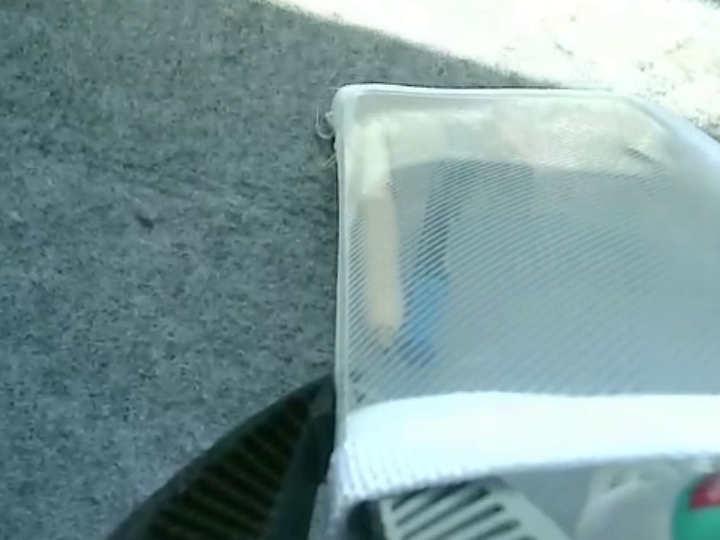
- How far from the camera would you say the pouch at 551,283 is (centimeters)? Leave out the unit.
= 23.5
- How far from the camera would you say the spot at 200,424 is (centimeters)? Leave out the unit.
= 26.5
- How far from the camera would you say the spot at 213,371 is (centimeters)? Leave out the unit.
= 26.8
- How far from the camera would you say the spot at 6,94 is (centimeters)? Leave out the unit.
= 28.3
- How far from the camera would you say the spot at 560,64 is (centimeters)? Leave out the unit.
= 28.7
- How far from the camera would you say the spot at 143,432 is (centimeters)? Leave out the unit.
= 26.4
